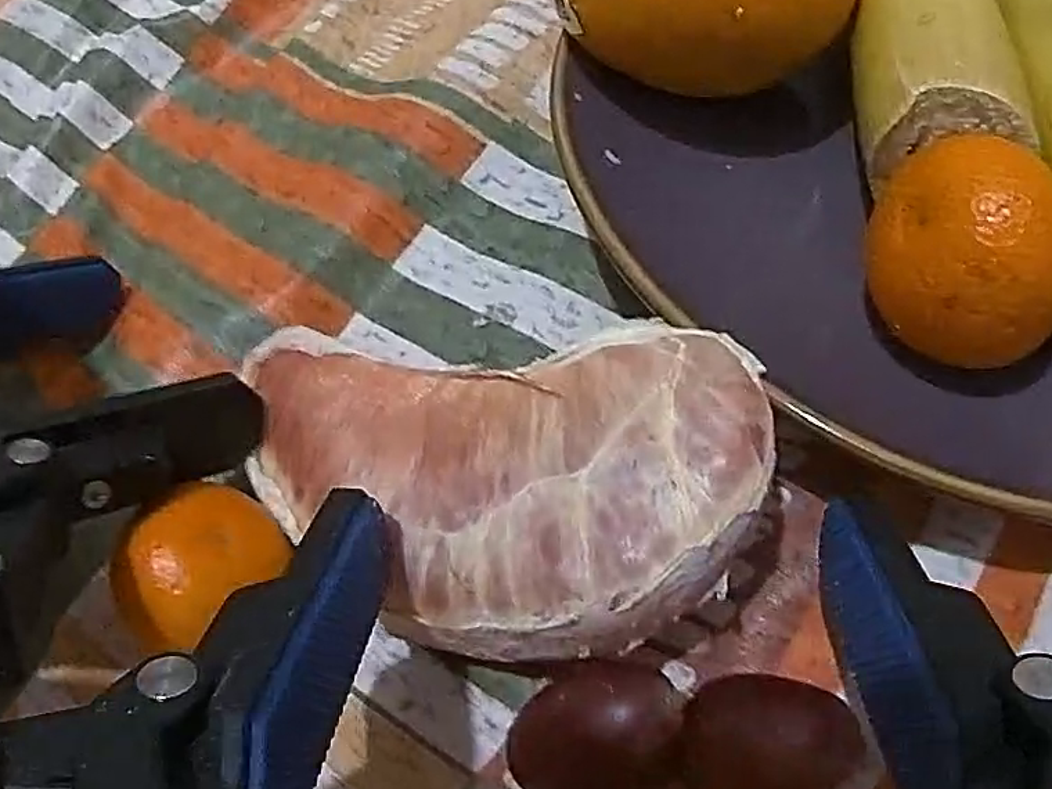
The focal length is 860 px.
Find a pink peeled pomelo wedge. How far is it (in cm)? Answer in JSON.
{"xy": [541, 493], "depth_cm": 11.4}
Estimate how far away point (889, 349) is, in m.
0.139
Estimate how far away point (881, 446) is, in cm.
11.4
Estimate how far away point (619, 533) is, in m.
0.108
